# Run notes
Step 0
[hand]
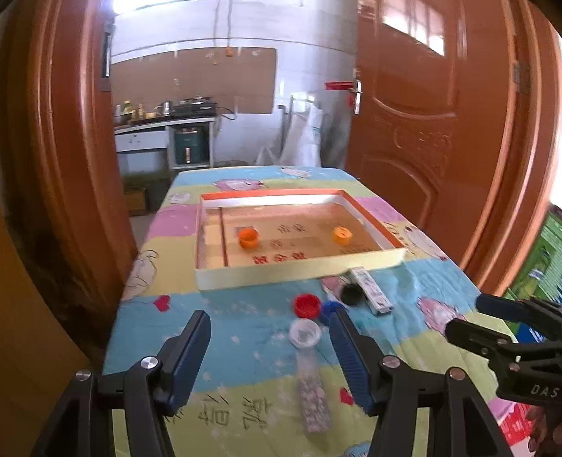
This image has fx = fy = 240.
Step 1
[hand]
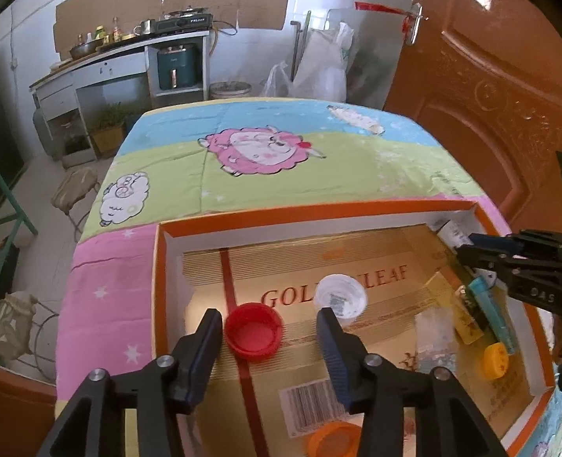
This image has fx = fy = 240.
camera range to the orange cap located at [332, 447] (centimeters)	7
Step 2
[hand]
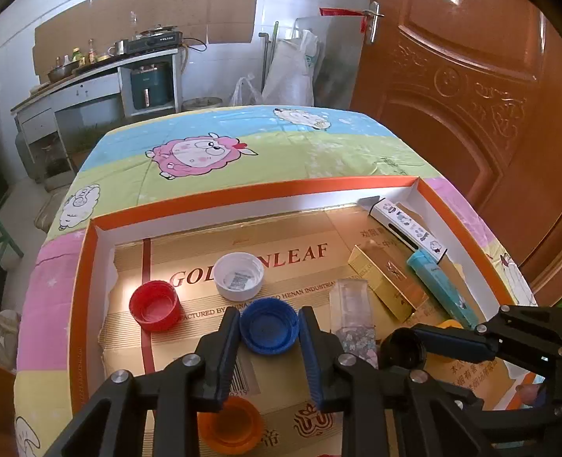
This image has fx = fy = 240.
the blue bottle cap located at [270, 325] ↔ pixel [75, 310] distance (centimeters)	11
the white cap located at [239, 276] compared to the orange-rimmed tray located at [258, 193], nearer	white cap
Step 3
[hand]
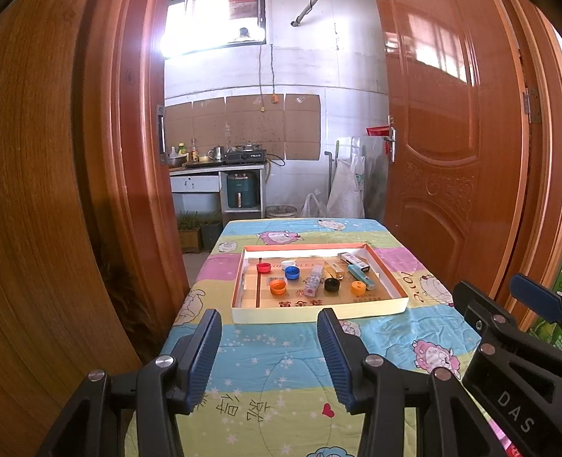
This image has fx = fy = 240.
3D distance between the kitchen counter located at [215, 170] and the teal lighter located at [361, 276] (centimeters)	154
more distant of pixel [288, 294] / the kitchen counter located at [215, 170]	kitchen counter located at [215, 170]
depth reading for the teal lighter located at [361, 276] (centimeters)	46
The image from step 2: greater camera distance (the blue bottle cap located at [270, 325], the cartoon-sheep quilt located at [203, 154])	cartoon-sheep quilt
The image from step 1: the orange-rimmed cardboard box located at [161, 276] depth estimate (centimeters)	12
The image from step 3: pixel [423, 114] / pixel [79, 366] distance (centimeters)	119
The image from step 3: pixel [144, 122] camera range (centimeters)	28
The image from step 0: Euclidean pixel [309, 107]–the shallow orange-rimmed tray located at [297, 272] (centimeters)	143
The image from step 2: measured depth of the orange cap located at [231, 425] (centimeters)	8
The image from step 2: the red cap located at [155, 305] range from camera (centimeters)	12
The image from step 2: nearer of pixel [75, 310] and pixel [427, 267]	pixel [75, 310]
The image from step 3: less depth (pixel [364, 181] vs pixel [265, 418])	pixel [265, 418]
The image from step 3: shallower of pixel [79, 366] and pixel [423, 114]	pixel [79, 366]
